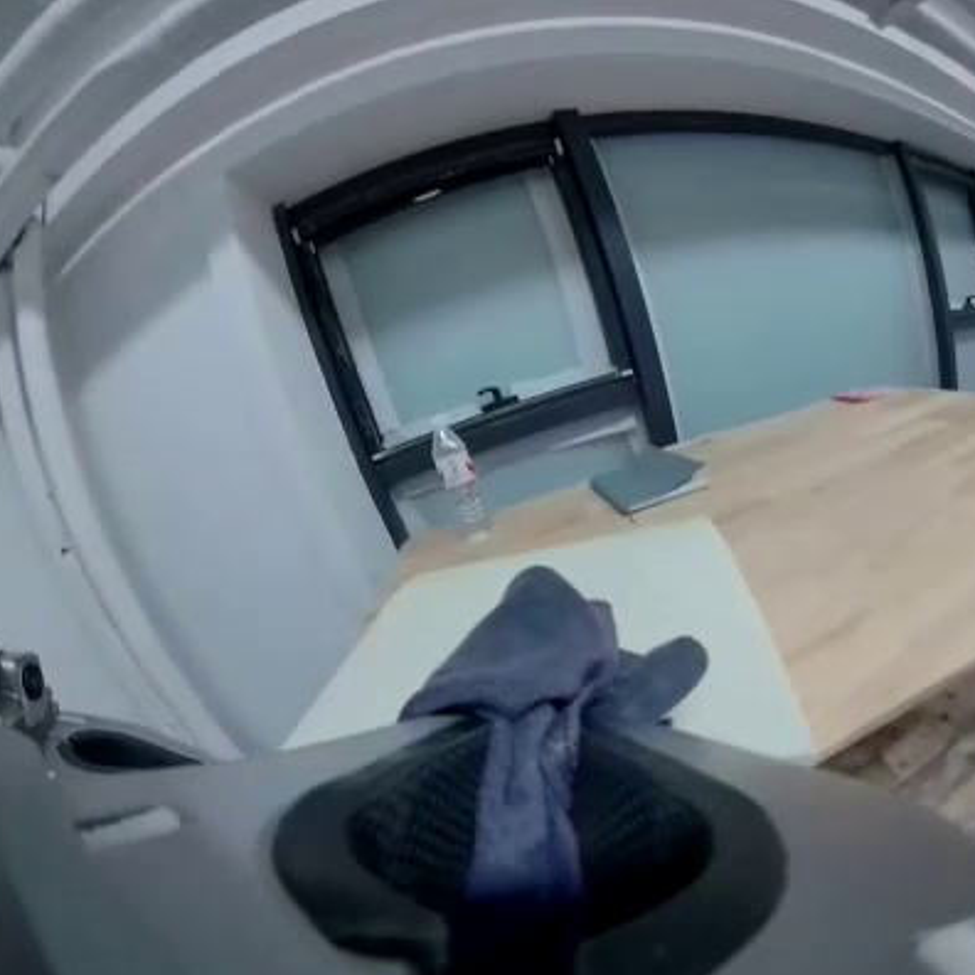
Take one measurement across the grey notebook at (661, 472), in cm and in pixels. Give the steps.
Physical size: about 17.1 cm
Edge pixels: (600, 495), (695, 461)
Size in pixels = sqrt((695 - 600)^2 + (495 - 461)^2) = 101 px
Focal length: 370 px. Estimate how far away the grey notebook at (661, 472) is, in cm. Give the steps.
Distance from the camera = focal length * physical size / size in pixels = 370 * 17.1 / 101 = 62.6 cm
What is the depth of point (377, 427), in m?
1.11
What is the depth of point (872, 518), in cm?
33.0
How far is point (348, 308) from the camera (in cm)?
100.3
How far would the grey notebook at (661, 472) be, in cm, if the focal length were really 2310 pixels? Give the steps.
Distance from the camera = focal length * physical size / size in pixels = 2310 * 17.1 / 101 = 391.1 cm
